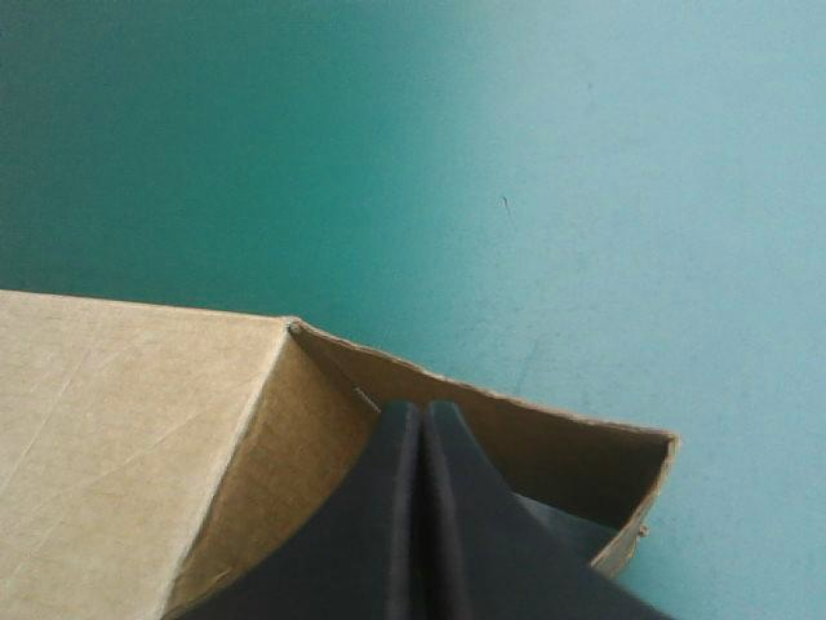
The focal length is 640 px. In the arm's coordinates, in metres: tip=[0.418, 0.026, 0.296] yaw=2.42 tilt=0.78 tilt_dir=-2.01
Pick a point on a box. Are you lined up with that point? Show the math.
Box: pixel (176, 438)
Going straight down, the gripper lands at: (524, 505)
Gap right in the picture ≈ -0.072 m
Gap up in the picture ≈ 0.007 m
Picture right, in the arm's axes = (cos(yaw), sin(yaw)) = (cos(2.42), sin(2.42)) = (-0.751, 0.661)
Picture up, in the arm's axes = (-sin(yaw), cos(yaw)) = (-0.661, -0.751)
Move = gap right × picture right + gap up × picture up = -0.072 × (-0.751, 0.661) + 0.007 × (-0.661, -0.751) = (0.049, -0.053) m
New position = tip + move = (0.418, 0.026) + (0.049, -0.053) = (0.467, -0.027) m
Length of the move = √(0.049² + (-0.053)²) = 0.072 m
Lined up (within 0.02 m)? 0.072 ≥ 0.02, so no
